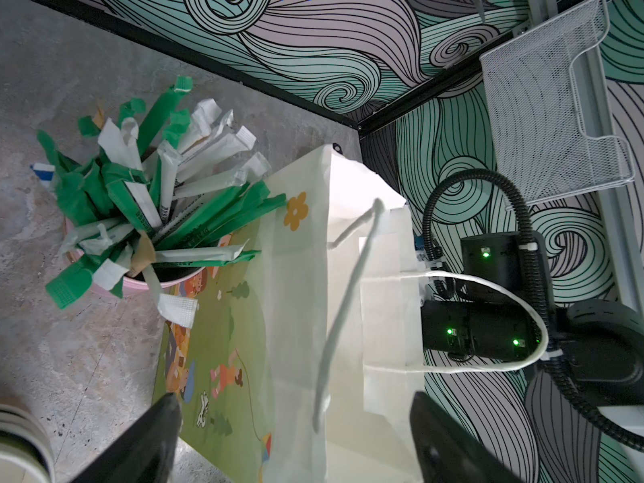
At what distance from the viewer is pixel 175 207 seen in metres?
0.243

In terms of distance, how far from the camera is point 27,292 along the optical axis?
9.21 inches

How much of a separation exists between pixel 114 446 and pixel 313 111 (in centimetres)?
67.6

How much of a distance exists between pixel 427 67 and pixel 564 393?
609mm

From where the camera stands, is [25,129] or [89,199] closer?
[89,199]

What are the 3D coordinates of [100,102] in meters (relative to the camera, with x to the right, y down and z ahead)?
(-0.270, -0.158, 0.308)

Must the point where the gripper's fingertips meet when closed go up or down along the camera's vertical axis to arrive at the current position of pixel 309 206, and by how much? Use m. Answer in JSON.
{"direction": "up", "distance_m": 0.075}

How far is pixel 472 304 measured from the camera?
309mm

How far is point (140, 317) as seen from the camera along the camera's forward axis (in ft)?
0.984

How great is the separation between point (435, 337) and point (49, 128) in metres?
0.478

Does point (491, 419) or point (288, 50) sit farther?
point (491, 419)

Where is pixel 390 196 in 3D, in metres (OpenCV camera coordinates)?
(0.058, -0.036, 0.245)

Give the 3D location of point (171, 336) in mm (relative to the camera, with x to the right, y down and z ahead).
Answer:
(-176, 104, 297)

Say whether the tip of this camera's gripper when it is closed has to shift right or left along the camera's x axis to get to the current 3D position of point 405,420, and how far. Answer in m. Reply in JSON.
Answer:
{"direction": "right", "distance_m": 0.083}

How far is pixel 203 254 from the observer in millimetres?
198

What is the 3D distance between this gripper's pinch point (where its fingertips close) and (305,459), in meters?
0.083

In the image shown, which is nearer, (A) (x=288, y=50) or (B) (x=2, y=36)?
(B) (x=2, y=36)

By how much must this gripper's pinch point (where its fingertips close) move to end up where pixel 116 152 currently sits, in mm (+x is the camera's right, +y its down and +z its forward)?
(-103, -99, 47)

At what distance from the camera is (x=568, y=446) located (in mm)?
553

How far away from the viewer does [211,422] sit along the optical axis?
21.2 cm

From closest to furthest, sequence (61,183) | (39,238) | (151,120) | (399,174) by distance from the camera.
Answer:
(61,183) → (151,120) → (39,238) → (399,174)

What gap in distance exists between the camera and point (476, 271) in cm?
29.3

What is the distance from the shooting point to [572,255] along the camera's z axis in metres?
0.545

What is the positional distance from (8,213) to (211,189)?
8.80 inches

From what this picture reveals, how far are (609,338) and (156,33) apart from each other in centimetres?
61.4

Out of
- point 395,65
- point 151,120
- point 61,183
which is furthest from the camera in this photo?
point 395,65

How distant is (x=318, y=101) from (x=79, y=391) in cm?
65.0
